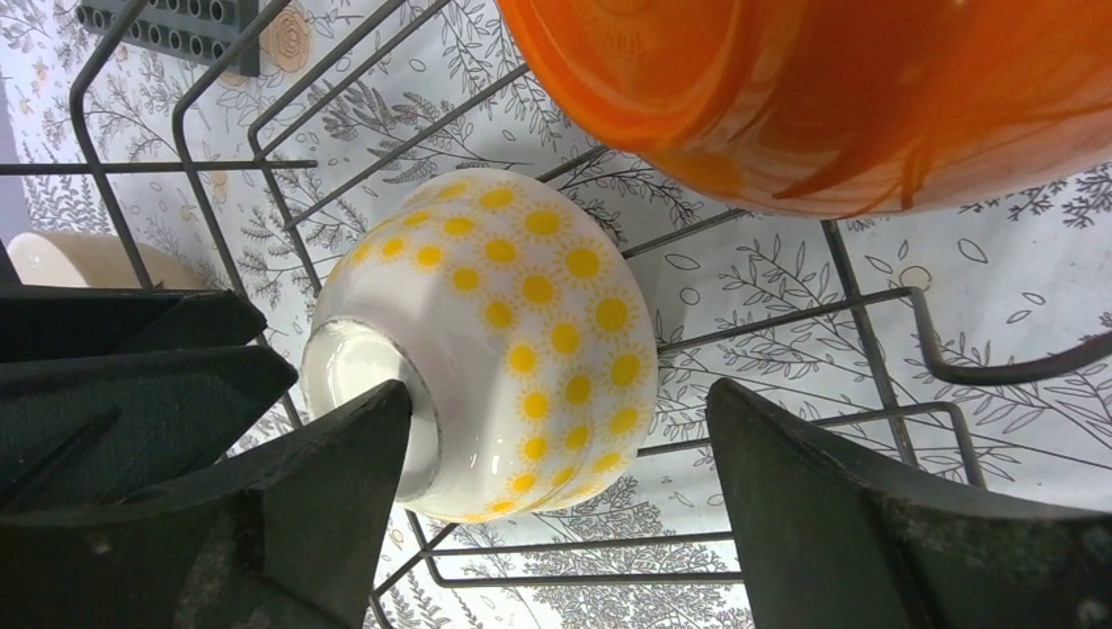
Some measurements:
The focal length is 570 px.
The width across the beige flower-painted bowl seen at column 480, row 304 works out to 4 inches.
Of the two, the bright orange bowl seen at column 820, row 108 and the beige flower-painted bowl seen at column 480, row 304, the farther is the beige flower-painted bowl.
